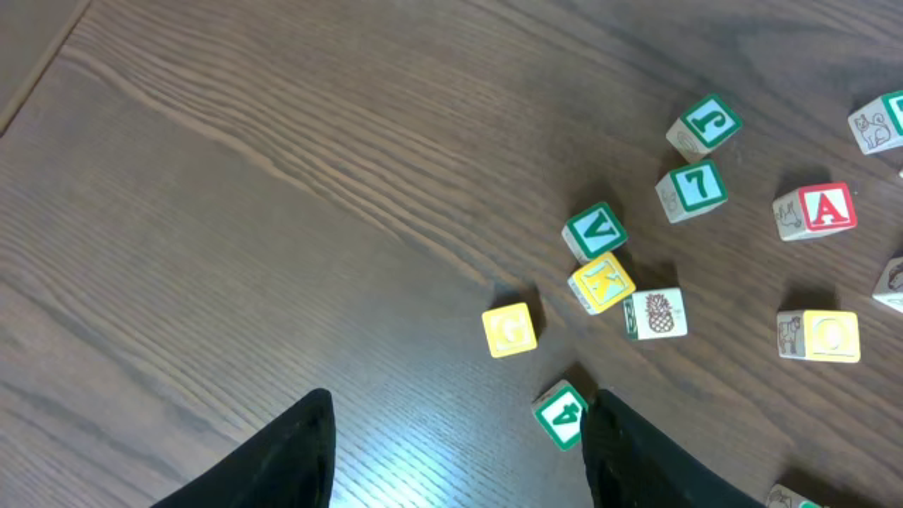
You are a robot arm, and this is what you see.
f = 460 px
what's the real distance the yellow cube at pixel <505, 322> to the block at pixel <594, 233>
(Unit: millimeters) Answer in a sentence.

The 3D distance between the yellow cube at pixel <505, 322> and the block at pixel <594, 233> comes to 82 millimeters.

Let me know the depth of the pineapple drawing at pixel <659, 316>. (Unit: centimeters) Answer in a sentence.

From where the picture was taken, the pineapple drawing at pixel <659, 316> is about 28.6 centimeters away.

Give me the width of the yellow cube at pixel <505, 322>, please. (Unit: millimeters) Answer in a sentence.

From the image, the width of the yellow cube at pixel <505, 322> is estimated at 29 millimeters.

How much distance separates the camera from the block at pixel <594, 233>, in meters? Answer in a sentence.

The z-distance from the camera to the block at pixel <594, 233> is 0.299 meters.

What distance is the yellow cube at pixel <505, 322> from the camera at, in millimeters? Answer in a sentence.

Along the camera's viewing axis, the yellow cube at pixel <505, 322> is 298 millimeters out.

